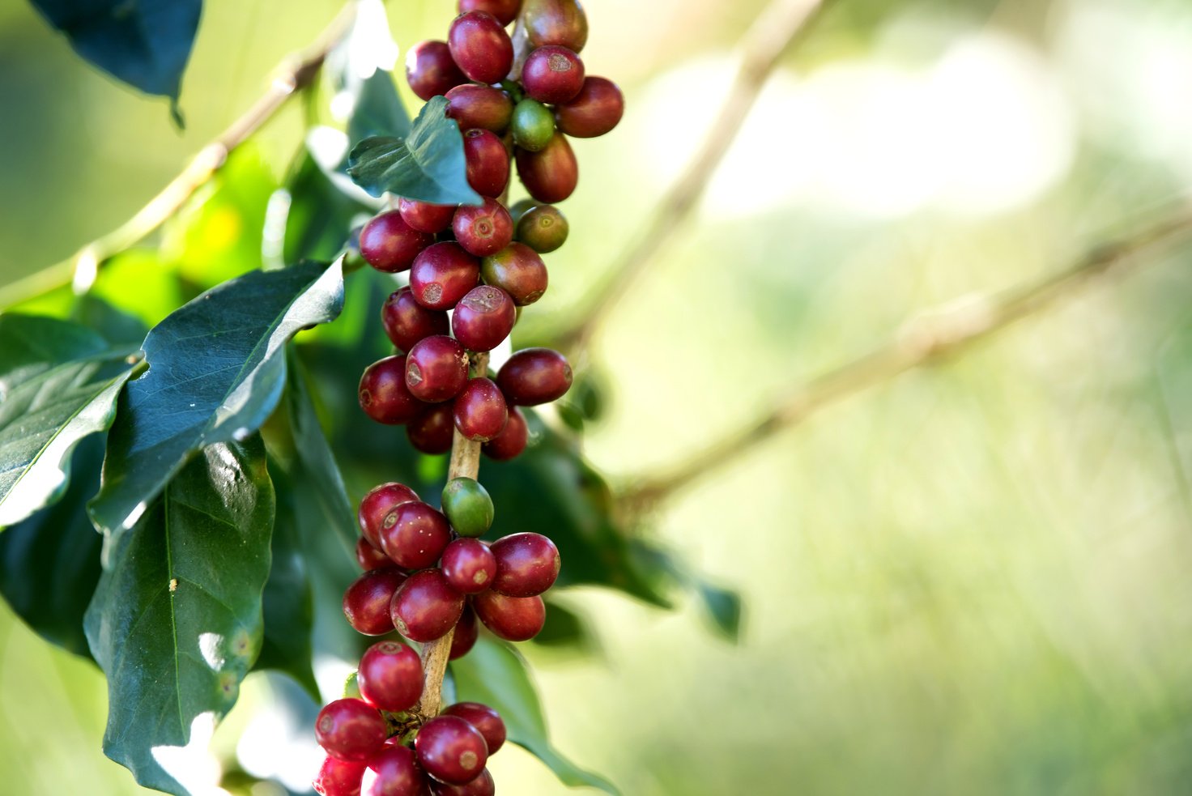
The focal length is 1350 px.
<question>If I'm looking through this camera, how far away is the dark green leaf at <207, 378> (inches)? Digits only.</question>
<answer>10.3</answer>
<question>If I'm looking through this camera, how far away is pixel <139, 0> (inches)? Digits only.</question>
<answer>13.2</answer>
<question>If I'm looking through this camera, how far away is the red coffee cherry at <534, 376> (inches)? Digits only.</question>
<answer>11.0</answer>
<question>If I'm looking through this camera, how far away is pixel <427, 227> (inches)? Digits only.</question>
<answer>10.6</answer>
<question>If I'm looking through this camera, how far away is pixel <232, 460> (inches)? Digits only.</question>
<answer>10.9</answer>
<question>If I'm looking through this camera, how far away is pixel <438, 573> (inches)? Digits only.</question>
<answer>10.1</answer>
